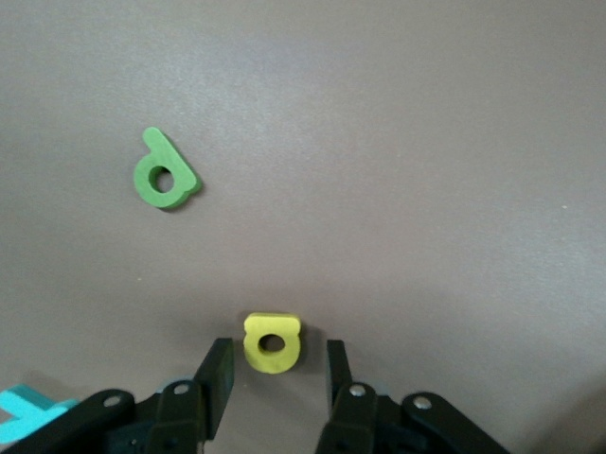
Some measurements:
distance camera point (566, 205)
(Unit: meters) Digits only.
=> 0.16
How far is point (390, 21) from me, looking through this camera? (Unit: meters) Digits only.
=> 0.16
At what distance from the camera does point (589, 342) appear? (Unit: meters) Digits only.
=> 0.16
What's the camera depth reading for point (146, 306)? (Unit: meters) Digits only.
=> 0.16
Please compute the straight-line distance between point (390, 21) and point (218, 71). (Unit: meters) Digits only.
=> 0.08
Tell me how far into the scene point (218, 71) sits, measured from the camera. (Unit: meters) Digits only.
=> 0.16
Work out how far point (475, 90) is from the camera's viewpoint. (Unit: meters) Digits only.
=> 0.16
